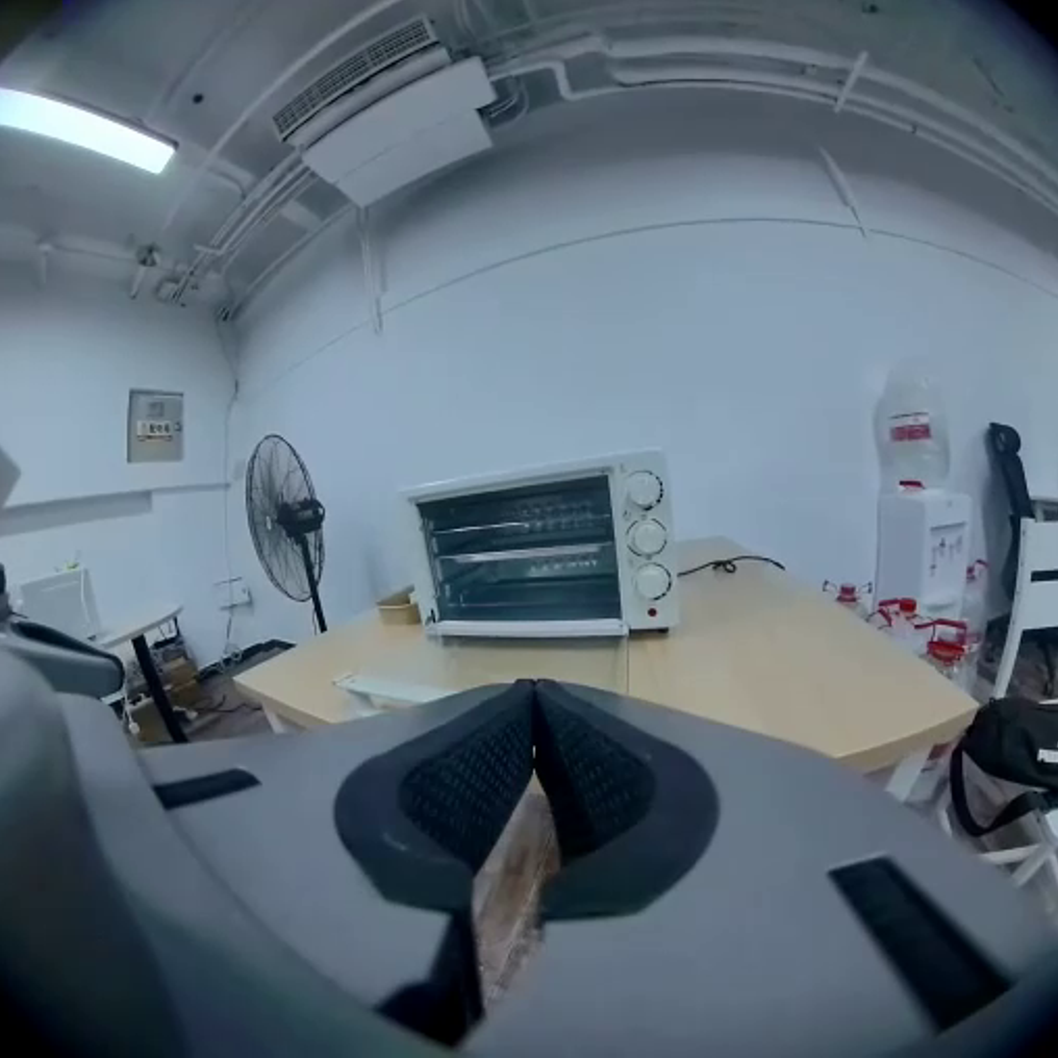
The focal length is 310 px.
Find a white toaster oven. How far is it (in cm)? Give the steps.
Location: (542, 544)
Edges: (532, 472), (557, 637)
Span in pixels = √((557 - 532)² + (637 - 472)²) = 167 px
Real span ≈ 24.9 cm
Distance from the camera = focal length × real span / span in pixels = 310 × 24.9 / 167 = 46.2 cm
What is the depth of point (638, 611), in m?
0.424
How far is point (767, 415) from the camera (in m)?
1.043
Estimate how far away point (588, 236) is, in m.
1.157
